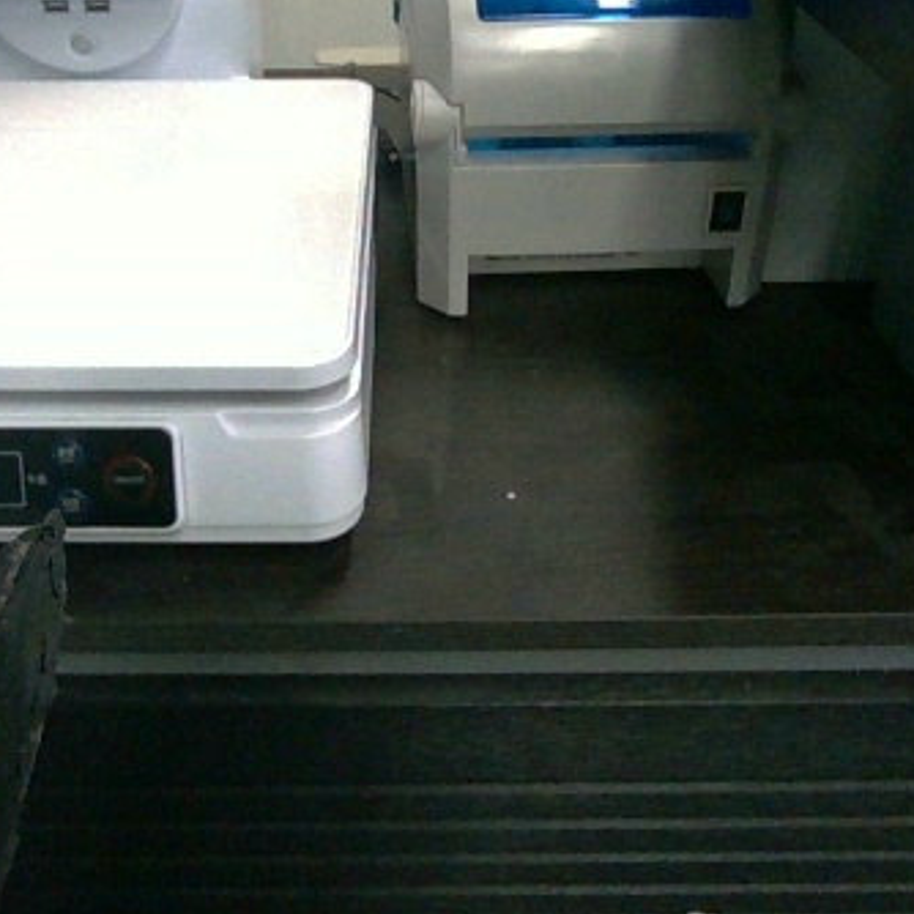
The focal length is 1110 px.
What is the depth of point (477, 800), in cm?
42.1
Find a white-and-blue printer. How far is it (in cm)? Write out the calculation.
Pixel: (595, 50)
Opposite edges: (411, 113), (775, 102)
Span in pixels = √((775 − 411)² + (113 − 102)²) = 364 px
Physical span ≈ 16.7 cm
Distance from the camera = focal length × physical span ÷ span in pixels = 1110 × 16.7 ÷ 364 = 50.9 cm
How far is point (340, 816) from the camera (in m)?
0.42
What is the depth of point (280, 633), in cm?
38.4
